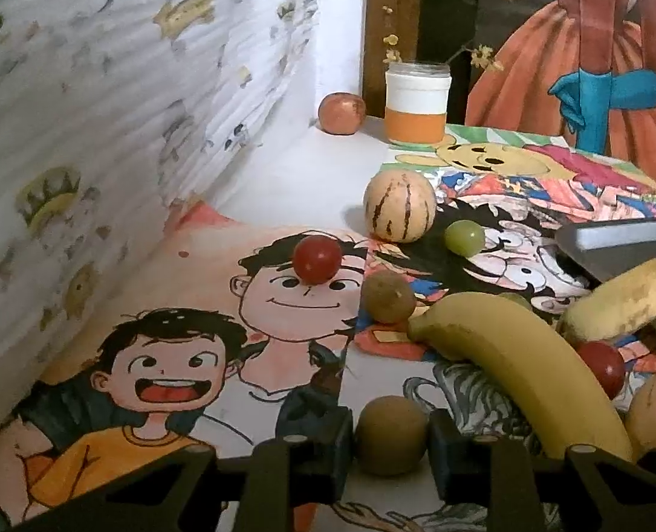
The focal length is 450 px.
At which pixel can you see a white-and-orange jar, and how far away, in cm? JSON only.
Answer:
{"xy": [417, 102], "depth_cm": 52.5}

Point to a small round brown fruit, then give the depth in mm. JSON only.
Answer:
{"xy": [390, 435], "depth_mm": 133}

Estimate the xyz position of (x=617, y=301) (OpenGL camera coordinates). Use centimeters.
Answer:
(14.8, -1.5, -19.6)

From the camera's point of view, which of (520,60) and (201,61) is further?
(520,60)

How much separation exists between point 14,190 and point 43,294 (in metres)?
0.043

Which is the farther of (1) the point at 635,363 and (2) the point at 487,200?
(2) the point at 487,200

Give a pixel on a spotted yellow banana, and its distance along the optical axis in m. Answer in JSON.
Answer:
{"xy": [627, 295], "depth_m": 0.196}

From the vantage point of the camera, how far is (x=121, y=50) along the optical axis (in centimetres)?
17.7

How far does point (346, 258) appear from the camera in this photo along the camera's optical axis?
297 mm

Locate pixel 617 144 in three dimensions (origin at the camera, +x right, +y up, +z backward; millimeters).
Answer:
(591, 274, -773)

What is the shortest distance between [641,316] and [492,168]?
323 mm

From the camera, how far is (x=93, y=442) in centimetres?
15.5

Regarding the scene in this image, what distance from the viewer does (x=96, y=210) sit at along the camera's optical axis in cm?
18.4

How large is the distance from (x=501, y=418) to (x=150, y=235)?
0.672 feet

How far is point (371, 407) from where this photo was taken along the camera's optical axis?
142mm

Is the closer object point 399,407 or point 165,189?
point 399,407

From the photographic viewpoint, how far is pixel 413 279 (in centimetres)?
27.0

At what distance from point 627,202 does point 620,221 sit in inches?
2.66

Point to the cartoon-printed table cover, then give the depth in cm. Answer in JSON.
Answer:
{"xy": [156, 378], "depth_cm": 19.3}

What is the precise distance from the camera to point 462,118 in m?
0.835

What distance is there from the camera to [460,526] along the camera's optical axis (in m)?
0.124
